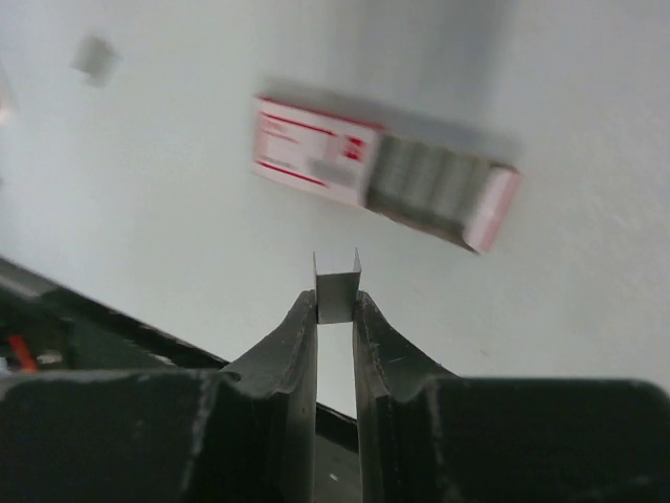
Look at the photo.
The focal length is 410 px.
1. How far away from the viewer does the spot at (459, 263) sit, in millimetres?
~203 millimetres
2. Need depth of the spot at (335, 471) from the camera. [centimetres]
~27.6 centimetres
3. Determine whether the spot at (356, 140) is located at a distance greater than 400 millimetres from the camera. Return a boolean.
false
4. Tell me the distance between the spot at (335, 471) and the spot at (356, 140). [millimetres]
~217 millimetres
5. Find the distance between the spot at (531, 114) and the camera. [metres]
~0.170 metres
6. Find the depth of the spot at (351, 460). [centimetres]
~26.8 centimetres
